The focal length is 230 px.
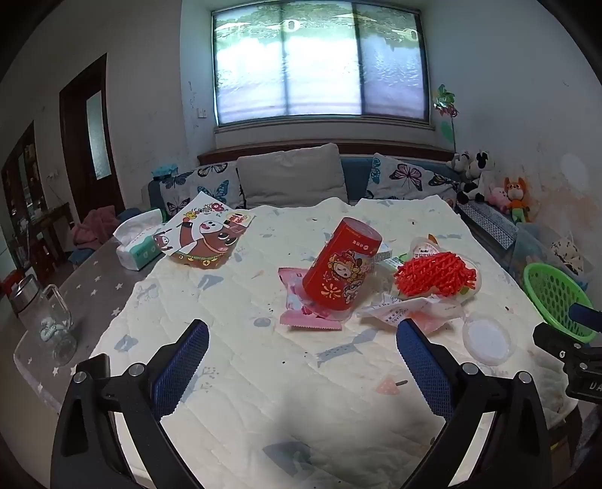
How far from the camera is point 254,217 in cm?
63.8

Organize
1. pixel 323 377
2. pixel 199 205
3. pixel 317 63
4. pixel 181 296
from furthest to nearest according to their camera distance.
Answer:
pixel 317 63 → pixel 199 205 → pixel 181 296 → pixel 323 377

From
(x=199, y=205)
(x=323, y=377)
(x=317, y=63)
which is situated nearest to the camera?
(x=323, y=377)

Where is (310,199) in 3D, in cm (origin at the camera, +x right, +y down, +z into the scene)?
(5.8, -31.1, 125.5)

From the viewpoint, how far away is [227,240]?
1.743 feet

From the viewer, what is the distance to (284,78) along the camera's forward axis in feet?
5.401

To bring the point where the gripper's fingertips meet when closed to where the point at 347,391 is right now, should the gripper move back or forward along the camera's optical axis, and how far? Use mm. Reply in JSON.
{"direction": "forward", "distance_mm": 87}

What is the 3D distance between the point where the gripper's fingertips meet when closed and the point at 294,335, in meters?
0.178

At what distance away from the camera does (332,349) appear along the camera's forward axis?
0.886 ft

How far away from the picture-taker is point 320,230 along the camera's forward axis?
547 millimetres

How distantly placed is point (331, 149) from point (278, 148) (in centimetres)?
51.6

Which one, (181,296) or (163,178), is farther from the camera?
(163,178)

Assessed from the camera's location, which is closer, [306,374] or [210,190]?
[306,374]

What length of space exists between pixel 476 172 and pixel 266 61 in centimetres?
195.0

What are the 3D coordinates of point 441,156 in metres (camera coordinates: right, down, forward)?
(1.111, -0.784, 1.455)

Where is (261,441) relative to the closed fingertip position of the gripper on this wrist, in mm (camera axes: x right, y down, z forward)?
(-38, 148, 42)

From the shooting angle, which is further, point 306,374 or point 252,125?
point 252,125

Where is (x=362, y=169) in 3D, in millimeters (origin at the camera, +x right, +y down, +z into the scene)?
(376, -517, 1292)

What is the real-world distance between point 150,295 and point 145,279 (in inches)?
3.26

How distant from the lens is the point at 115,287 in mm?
403

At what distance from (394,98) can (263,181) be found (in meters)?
1.580

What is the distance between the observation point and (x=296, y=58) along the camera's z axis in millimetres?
1534

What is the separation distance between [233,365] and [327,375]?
0.375 ft

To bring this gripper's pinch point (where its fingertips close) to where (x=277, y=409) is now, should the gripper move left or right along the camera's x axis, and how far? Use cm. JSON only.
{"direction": "left", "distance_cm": 2.4}

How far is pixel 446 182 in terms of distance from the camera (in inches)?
46.97

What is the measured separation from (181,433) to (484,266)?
0.587m

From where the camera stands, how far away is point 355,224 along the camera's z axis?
27.8 cm
